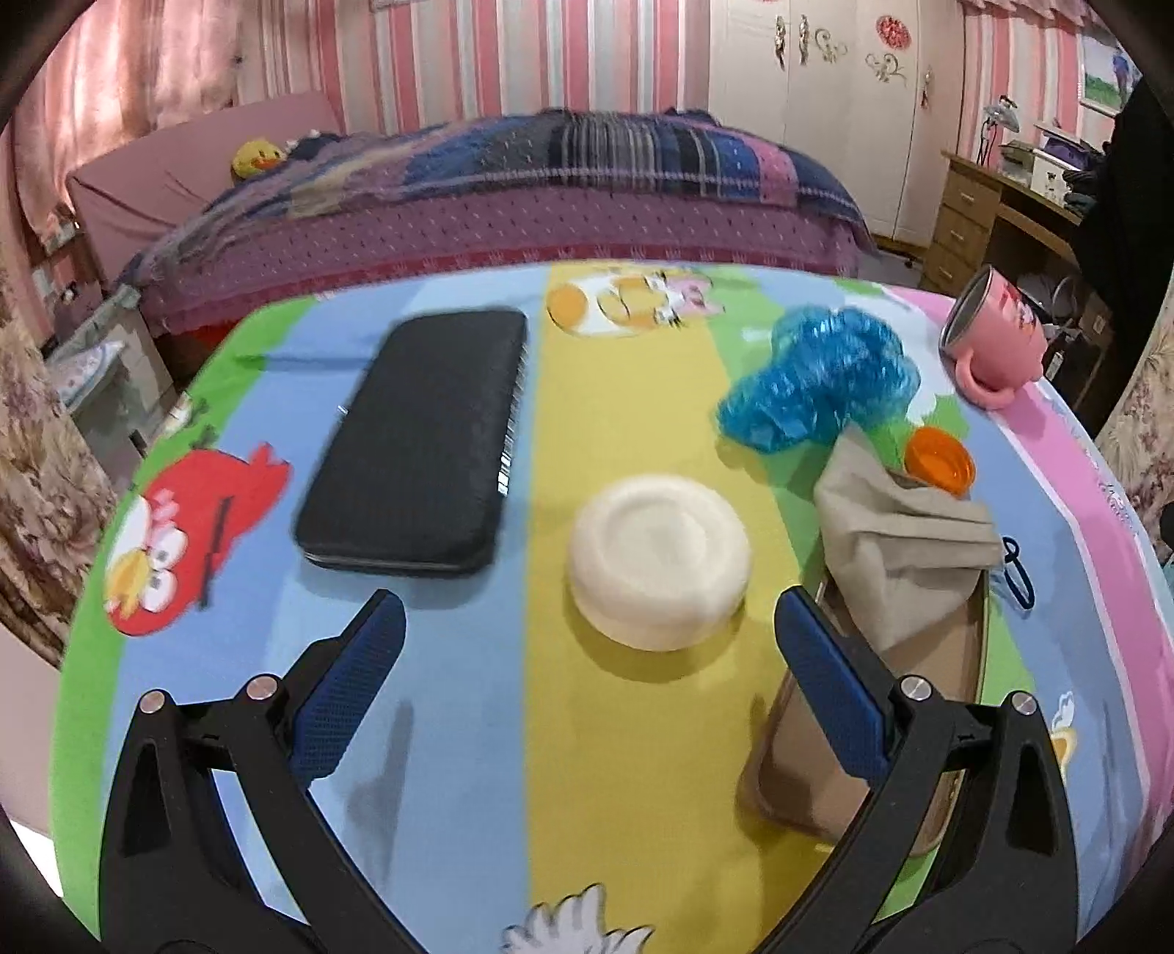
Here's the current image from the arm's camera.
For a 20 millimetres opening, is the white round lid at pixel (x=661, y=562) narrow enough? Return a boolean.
false
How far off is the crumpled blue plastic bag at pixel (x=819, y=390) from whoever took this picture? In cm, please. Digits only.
16.4
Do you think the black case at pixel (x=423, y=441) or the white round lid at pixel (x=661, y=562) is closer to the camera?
white round lid
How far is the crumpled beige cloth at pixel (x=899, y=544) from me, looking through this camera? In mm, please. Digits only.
122
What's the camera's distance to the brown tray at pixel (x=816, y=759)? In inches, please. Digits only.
3.9
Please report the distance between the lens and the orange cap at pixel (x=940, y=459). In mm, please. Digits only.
171
